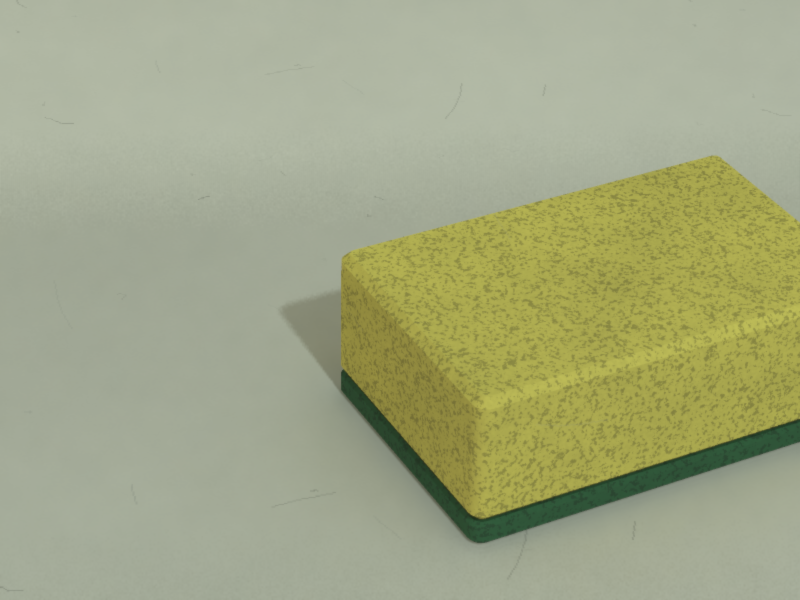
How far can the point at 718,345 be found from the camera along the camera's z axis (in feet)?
1.879

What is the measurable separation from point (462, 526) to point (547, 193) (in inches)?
5.89

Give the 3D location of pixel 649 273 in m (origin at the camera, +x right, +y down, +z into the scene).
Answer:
(0.057, -0.006, 0.591)

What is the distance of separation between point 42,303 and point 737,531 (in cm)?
18.7

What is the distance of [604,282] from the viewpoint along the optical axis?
588mm

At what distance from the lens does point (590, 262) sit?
595 mm

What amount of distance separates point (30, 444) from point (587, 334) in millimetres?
133

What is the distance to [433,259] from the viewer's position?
23.42 inches

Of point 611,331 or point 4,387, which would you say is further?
point 4,387

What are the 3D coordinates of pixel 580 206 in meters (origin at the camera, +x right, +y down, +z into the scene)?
(0.043, -0.022, 0.615)

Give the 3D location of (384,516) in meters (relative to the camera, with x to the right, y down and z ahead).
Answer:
(-0.003, 0.048, 0.578)

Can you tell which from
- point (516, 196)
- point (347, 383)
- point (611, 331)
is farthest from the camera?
point (516, 196)

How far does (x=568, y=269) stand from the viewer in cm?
59.2

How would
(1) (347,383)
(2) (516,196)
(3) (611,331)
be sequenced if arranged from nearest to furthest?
(3) (611,331) < (1) (347,383) < (2) (516,196)

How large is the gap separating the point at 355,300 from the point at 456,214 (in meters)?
0.098

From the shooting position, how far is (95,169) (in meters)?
0.703

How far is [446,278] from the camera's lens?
23.16 inches

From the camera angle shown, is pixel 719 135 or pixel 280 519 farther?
pixel 719 135

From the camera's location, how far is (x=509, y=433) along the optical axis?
556 millimetres

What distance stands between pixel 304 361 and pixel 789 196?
152 mm

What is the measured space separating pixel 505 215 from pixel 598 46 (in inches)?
6.64

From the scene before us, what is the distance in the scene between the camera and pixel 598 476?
0.576 m
